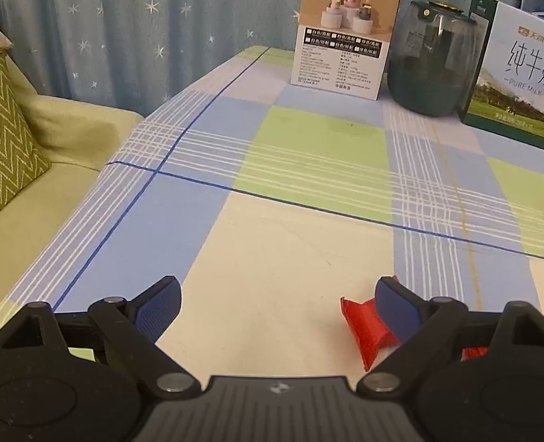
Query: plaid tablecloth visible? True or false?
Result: True
